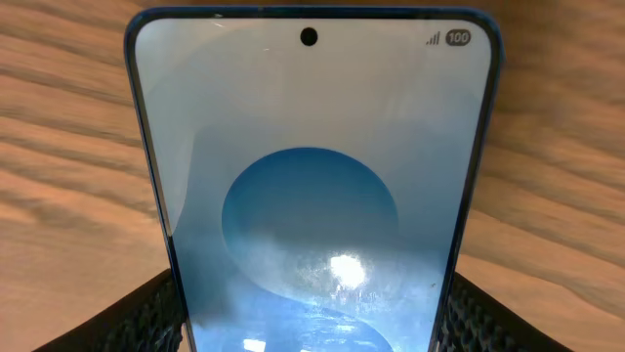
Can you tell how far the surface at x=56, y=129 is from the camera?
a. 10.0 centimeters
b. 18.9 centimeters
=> a.
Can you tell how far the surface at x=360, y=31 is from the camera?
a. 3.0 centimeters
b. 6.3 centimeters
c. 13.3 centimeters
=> b.
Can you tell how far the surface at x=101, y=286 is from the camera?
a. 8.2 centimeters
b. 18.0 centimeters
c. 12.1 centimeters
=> c.
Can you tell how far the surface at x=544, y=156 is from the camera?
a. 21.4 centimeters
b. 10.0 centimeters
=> b.
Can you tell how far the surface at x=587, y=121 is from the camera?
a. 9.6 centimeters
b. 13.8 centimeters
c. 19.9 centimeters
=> a.
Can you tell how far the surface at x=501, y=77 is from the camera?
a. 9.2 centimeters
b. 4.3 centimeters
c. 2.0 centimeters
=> a.
